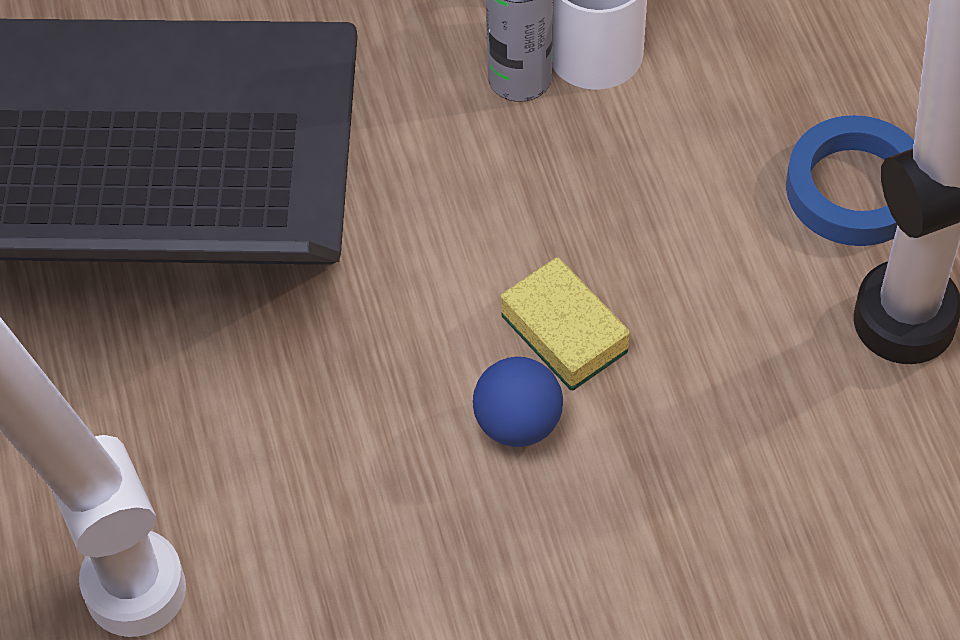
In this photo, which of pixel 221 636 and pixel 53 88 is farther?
pixel 53 88

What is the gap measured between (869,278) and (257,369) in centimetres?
47.1

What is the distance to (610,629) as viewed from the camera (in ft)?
5.04

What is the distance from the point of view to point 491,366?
1591mm

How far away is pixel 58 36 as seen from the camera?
1816 millimetres

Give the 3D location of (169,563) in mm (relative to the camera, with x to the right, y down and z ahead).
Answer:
(-219, 172, 1533)

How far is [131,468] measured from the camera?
1429 mm

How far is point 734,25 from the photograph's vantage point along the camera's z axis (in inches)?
71.72

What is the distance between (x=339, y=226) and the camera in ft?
5.61

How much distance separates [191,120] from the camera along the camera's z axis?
5.792 feet

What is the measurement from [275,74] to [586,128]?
10.26 inches

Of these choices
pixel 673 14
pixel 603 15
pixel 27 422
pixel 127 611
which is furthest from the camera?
pixel 673 14

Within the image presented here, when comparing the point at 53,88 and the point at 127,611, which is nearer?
the point at 127,611

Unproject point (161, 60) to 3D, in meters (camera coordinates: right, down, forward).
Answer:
(-0.264, -0.215, 1.800)

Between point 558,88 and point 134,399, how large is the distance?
0.44 meters

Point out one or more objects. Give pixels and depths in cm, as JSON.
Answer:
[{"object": "laptop", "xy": [174, 140], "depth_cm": 175.5}, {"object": "sponge", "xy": [564, 323], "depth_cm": 163.4}]

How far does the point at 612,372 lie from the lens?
5.406 ft

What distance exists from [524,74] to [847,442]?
39.8 cm
